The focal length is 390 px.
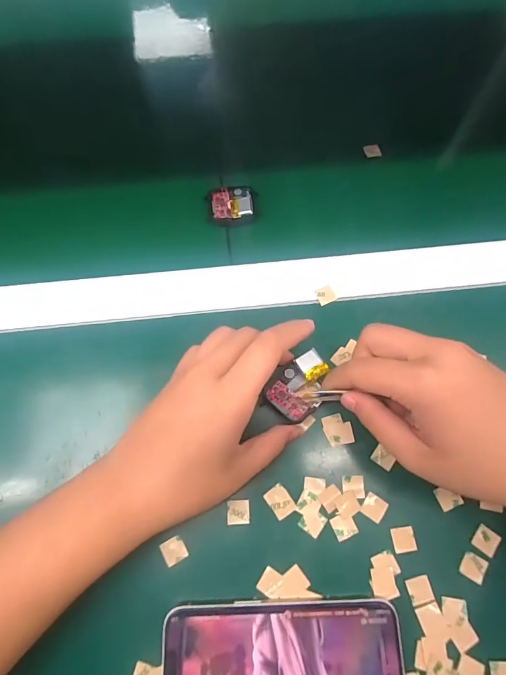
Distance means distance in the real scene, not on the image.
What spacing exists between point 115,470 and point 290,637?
0.491 feet

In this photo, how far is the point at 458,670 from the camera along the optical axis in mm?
239

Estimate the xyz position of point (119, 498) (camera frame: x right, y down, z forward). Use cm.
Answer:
(-7.3, 8.8, 21.0)

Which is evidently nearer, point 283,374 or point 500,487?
point 500,487

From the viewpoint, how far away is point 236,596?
25.2cm

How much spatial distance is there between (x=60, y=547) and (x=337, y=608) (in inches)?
6.70

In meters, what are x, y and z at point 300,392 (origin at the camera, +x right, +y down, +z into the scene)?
(0.035, 0.041, 0.284)

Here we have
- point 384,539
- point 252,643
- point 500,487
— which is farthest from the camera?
point 384,539

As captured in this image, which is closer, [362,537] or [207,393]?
[207,393]

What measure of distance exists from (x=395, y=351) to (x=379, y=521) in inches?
4.80

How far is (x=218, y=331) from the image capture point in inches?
10.68

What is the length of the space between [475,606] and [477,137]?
31.20 inches

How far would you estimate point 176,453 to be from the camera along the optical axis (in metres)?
0.218

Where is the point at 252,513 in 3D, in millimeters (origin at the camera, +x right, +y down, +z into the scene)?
(0, 122, 266)

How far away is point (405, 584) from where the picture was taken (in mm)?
254

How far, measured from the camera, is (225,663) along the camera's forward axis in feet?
0.764

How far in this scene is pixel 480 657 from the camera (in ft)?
0.793

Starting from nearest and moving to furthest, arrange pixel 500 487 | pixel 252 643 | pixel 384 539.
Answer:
pixel 500 487, pixel 252 643, pixel 384 539

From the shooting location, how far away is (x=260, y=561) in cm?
25.8

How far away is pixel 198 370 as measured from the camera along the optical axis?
0.238 metres

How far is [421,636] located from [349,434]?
0.130 meters

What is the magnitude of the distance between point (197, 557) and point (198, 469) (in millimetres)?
86
